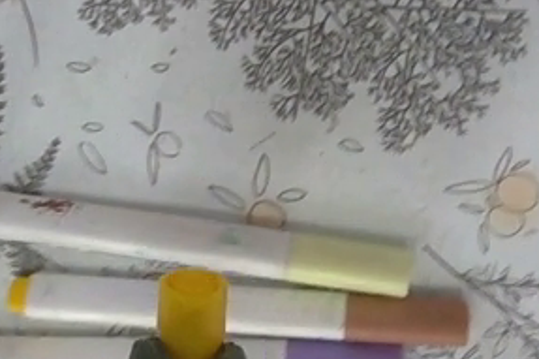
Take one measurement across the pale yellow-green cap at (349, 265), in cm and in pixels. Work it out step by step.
True size ≈ 3.1 cm
Endpoints: (287, 257), (412, 273)
Size in the image = √((412 − 287)² + (273 − 257)²) = 126 px
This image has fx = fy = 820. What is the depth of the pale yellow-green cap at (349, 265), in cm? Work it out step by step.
Depth = focal length × true size / size in the image = 820 × 3.1 / 126 = 20.2 cm
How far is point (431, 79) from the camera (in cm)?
18.8
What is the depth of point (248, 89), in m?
0.20
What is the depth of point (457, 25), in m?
0.18
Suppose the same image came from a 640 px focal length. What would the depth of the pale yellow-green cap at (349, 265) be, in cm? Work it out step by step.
Depth = focal length × true size / size in the image = 640 × 3.1 / 126 = 15.7 cm
